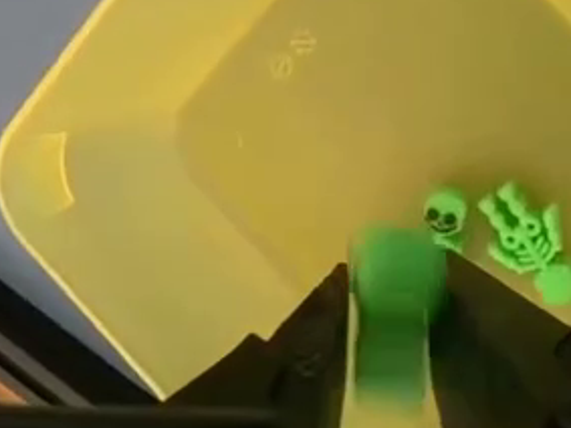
Q: Depth reading at the point at [408, 204]? In inches, please.
A: roughly 7.3 inches
Q: How much distance separates the camera from the green trinket at [396, 315]? In inches, please.
A: roughly 3.5 inches
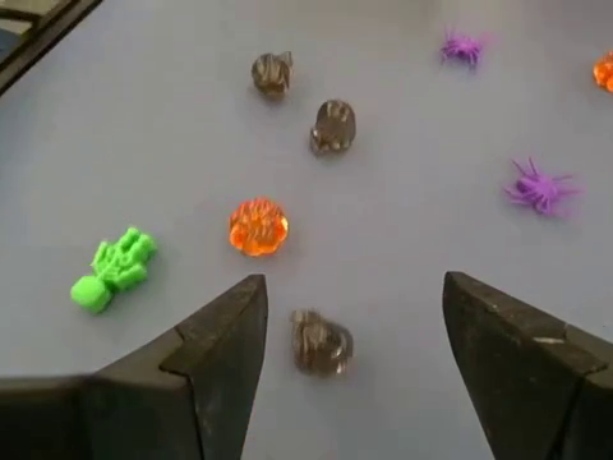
Q: Depth reading at the green skeleton at [113, 270]? In inches, please.
A: roughly 6.1 inches
Q: How much distance separates the camera from the dark skull at [322, 344]? In inches, please.
A: roughly 5.4 inches
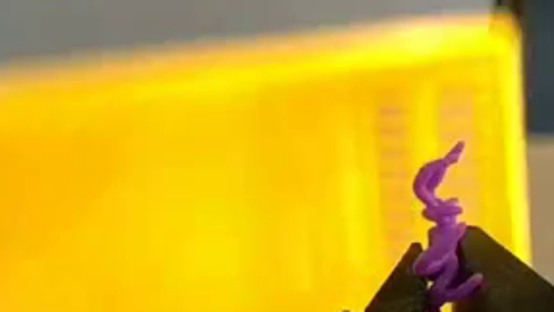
Q: Depth reading at the yellow basket at [118, 222]? In inches, please.
A: roughly 6.7 inches
Q: How much distance separates the camera from the point at [16, 251]? In inches, please.
A: roughly 6.2 inches
